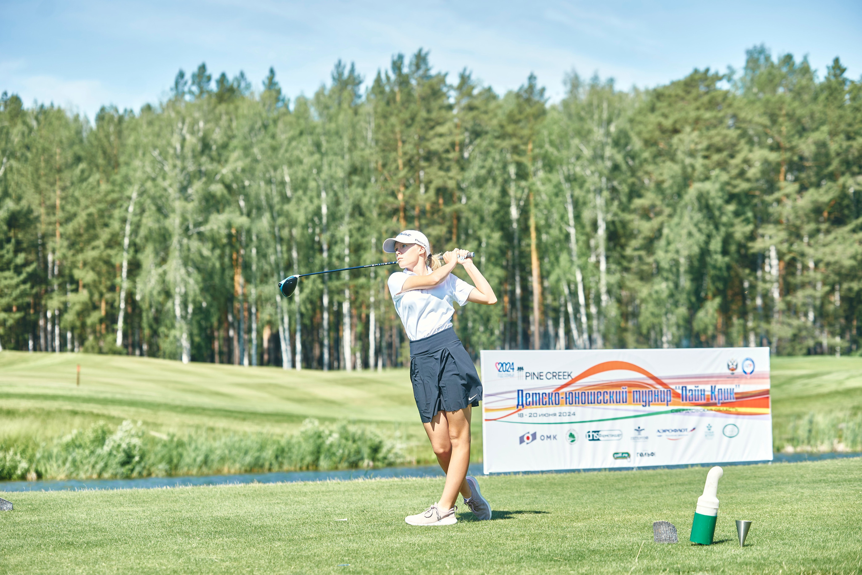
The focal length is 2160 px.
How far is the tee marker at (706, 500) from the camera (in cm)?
998.0
